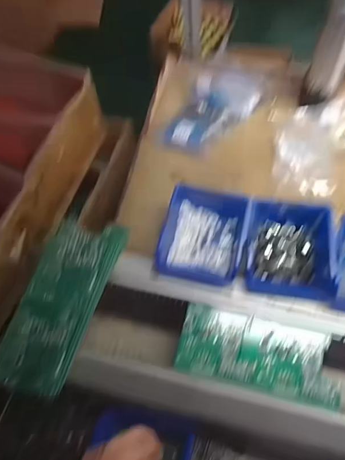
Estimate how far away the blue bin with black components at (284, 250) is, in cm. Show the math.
Opposite edges: (289, 202), (289, 297)
Physical span ≈ 14.2 cm
Span in pixels = 297 - 202 = 95 px
Focal length ≈ 360 px
Depth = focal length * physical span / span in pixels = 360 * 14.2 / 95 = 53.8 cm
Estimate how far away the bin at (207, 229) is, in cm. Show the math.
Opposite edges: (211, 190), (191, 281)
Physical span ≈ 14.2 cm
Span in pixels = sqrt((211 - 191)^2 + (281 - 190)^2) = 93 px
Depth = focal length * physical span / span in pixels = 360 * 14.2 / 93 = 55.0 cm
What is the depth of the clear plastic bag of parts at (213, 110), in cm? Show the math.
Opposite edges: (240, 70), (190, 151)
Physical span ≈ 17.7 cm
Span in pixels = sqrt((240 - 190)^2 + (151 - 70)^2) = 95 px
Depth = focal length * physical span / span in pixels = 360 * 17.7 / 95 = 67.1 cm
